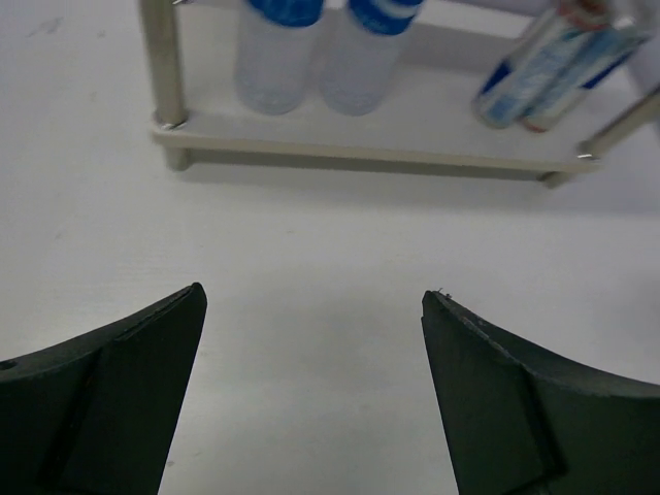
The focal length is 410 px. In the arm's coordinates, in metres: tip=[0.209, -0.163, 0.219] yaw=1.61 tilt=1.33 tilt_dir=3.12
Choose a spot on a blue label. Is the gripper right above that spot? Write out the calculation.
Blue label: at (388, 18)
Where the gripper would land: (255, 377)
Offset right in the picture ≈ 0.060 m
Offset up in the picture ≈ 0.241 m
Picture right, in the arm's axes = (cos(yaw), sin(yaw)) = (cos(1.61), sin(1.61)) = (-0.039, 0.999)
Picture up, in the arm's axes = (-sin(yaw), cos(yaw)) = (-0.999, -0.039)
Move = offset right × picture right + offset up × picture up = 0.060 × (-0.039, 0.999) + 0.241 × (-0.999, -0.039) = (-0.243, 0.051) m
New position = tip + move = (0.209, -0.163) + (-0.243, 0.051) = (-0.034, -0.112) m
Distance to move = √((-0.243)² + 0.051²) = 0.248 m
Lined up (within 0.02 m)? 0.248 ≥ 0.02, so no
